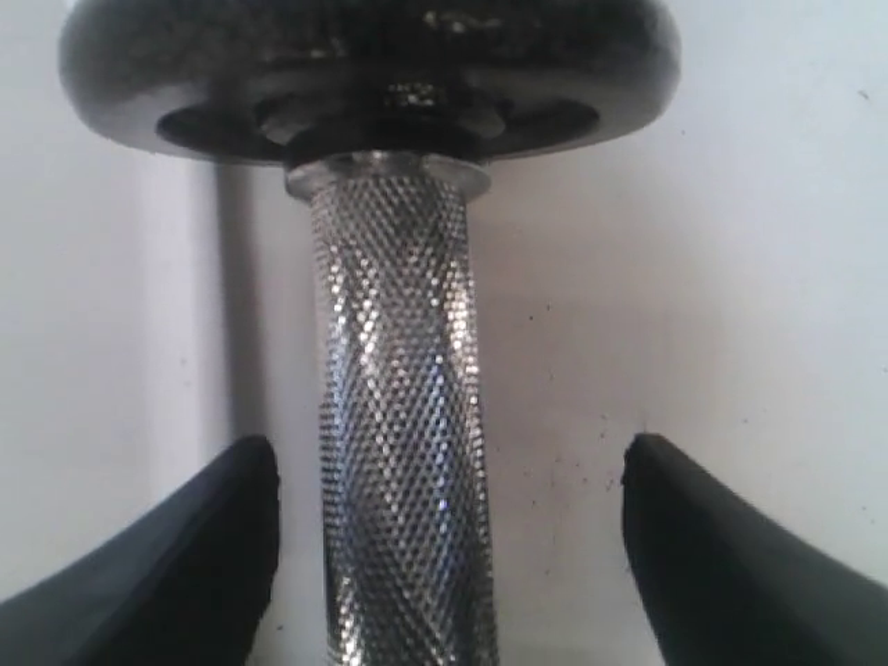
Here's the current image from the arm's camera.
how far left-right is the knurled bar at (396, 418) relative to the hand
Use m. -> Left by 0.008m
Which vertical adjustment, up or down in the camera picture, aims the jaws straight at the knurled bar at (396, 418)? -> Up
